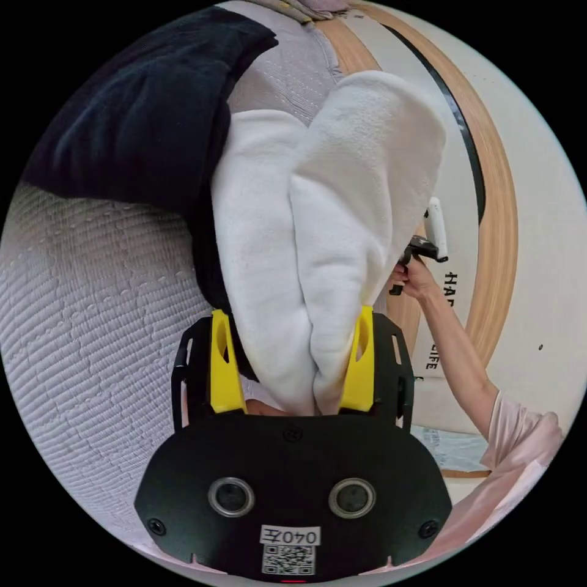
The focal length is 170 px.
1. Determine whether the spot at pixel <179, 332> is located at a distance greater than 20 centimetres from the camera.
No
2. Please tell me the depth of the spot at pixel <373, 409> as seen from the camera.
6 centimetres
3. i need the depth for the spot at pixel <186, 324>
12 centimetres
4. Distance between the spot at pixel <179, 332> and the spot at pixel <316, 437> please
12 centimetres
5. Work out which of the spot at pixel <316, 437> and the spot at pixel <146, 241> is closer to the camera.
The spot at pixel <316, 437>
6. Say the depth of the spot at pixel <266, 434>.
5 centimetres
